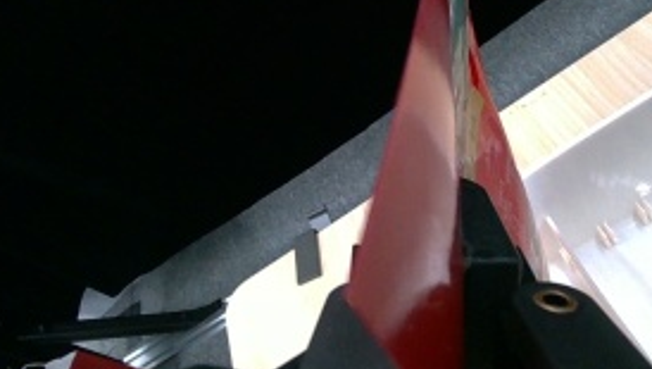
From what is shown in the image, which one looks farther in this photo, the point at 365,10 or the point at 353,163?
the point at 353,163

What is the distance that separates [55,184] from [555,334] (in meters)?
1.22

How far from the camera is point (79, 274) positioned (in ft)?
4.39

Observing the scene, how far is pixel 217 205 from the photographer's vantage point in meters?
1.30

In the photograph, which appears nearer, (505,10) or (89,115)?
(89,115)

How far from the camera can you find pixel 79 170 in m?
1.12

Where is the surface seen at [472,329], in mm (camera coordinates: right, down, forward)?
(22, 22, 76)

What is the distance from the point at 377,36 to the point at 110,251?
2.678 ft

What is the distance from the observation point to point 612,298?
0.27 metres

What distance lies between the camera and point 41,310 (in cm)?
131.0

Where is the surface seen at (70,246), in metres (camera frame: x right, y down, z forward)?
(-0.588, 0.143, 1.263)

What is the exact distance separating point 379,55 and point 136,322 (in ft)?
2.87

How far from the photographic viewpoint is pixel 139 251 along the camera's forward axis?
133.5 centimetres

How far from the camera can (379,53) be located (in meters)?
1.11

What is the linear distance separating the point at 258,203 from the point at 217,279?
0.719ft

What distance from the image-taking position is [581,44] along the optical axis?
1093mm

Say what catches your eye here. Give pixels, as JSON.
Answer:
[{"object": "red packet", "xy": [427, 236]}]

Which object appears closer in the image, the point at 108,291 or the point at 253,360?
the point at 253,360
